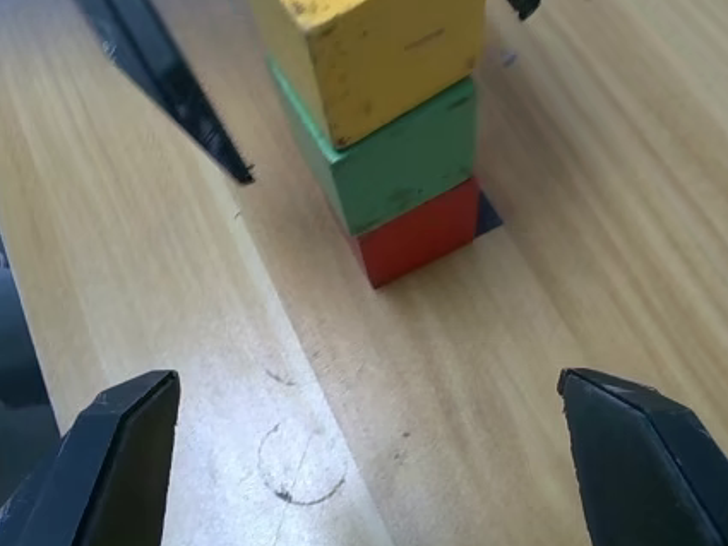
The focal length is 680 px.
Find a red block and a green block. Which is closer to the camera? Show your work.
Red block: at (427, 233), depth ≈ 21.1 cm
Green block: at (403, 149), depth ≈ 16.7 cm
Compare the depths: 16.7 < 21.1
Closer to the camera: green block
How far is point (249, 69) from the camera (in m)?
0.270
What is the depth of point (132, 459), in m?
0.096
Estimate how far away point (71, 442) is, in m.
0.091
